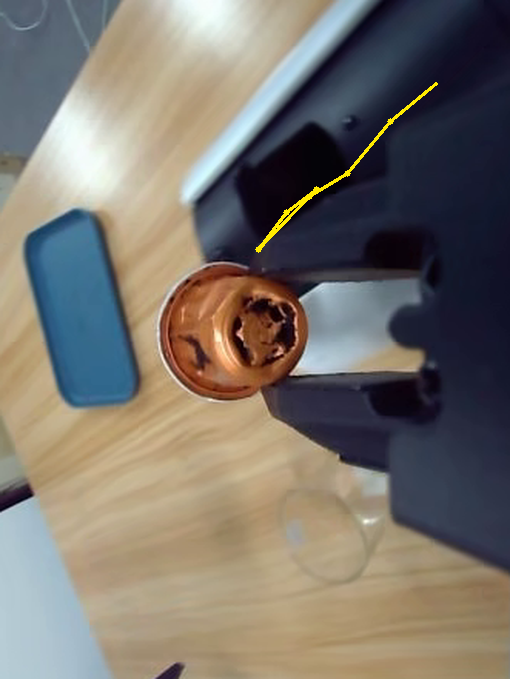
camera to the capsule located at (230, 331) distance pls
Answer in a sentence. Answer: The distance from the camera to the capsule located at (230, 331) is 4.1 inches.
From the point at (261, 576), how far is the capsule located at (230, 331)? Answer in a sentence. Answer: The actual distance between the point at (261, 576) and the capsule located at (230, 331) is close to 18.5 inches.
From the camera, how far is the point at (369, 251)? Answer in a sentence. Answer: From the viewpoint of this photo, the point at (369, 251) is 2.9 inches away.
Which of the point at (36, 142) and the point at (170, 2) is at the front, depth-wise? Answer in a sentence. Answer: Looking at the point at (36, 142) and the point at (170, 2), the camera sits closer to the point at (170, 2).
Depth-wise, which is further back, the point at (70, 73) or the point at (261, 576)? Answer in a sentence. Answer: Of the point at (70, 73) and the point at (261, 576), the more remote from the camera is the point at (70, 73).
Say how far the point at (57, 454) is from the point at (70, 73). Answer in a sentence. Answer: Measured point to point, the point at (57, 454) and the point at (70, 73) are 62.2 inches apart.
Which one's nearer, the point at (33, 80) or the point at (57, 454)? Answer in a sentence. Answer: Between the point at (33, 80) and the point at (57, 454), the one that comes first in depth is the point at (57, 454).
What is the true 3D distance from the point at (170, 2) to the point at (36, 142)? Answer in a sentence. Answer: The point at (36, 142) lies at a distance from the point at (170, 2) of about 71.2 inches.
